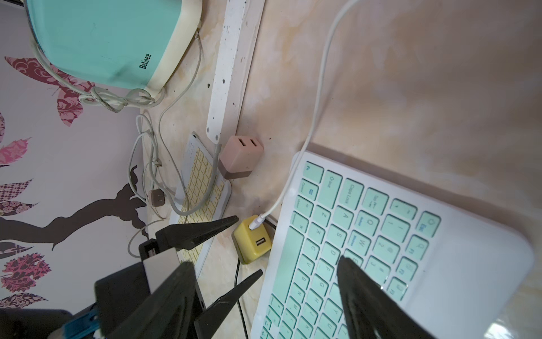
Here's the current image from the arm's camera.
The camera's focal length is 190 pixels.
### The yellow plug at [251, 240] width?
44 mm.

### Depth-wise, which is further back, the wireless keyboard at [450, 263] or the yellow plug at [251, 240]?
The yellow plug.

